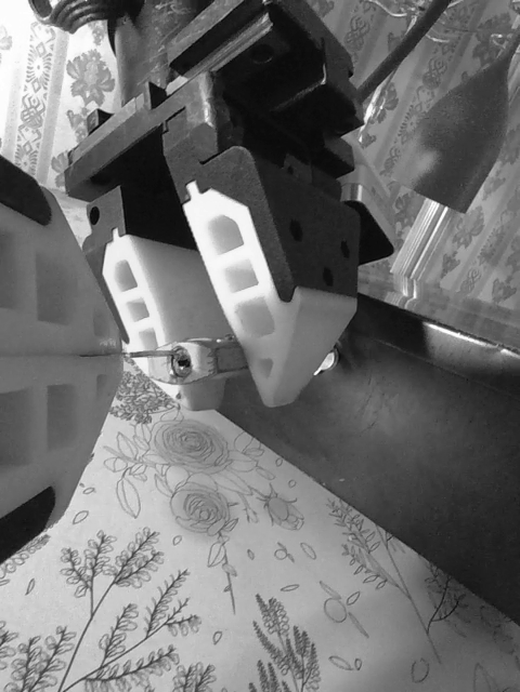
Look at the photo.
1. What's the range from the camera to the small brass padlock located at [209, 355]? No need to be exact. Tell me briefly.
Its depth is about 11 cm.
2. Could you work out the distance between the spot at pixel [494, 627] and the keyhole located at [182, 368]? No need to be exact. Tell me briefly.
About 18 cm.
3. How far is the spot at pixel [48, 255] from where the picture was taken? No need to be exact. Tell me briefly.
Its depth is about 6 cm.
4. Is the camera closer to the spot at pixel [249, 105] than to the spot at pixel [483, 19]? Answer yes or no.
Yes
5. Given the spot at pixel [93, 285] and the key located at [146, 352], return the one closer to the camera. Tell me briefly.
The spot at pixel [93, 285] is closer to the camera.
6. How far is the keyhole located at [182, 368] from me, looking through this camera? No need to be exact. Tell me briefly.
12 cm, roughly.
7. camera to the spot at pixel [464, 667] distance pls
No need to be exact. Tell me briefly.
Somewhere near 16 cm.
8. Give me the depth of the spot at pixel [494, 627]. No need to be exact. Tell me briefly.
It's roughly 18 cm from the lens.
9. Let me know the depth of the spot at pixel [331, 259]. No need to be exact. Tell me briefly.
About 12 cm from the camera.
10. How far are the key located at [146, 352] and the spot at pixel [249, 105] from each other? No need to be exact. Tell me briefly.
It comes to 8 cm.
